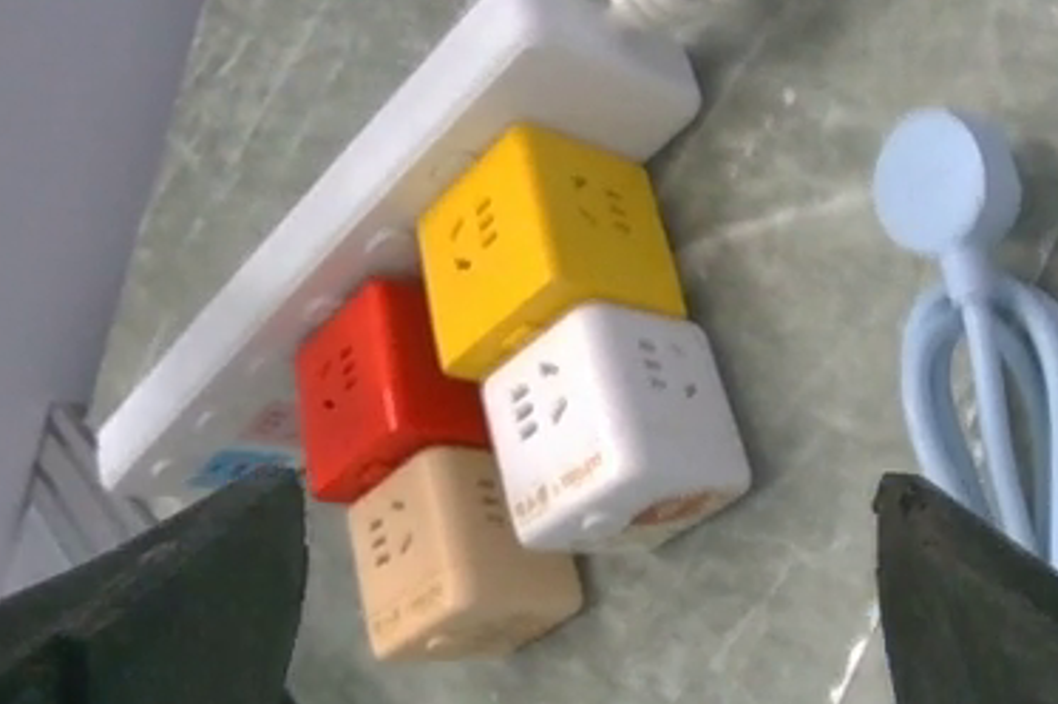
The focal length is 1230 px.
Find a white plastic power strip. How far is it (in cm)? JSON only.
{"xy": [534, 61], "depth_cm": 36.3}
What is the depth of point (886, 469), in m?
0.352
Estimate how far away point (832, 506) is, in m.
0.363
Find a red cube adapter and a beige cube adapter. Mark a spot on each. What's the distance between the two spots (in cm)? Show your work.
Red cube adapter: pixel (384, 407), depth ≈ 40.6 cm
Beige cube adapter: pixel (466, 597), depth ≈ 38.7 cm
Difference in the image plane ≈ 6.6 cm
Depth difference = 40.6 − 38.7 = 1.9 cm
Distance = √(difference in the image plane² + depth difference²) = √(6.6² + 1.9²) = 6.9 cm
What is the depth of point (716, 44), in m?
0.410
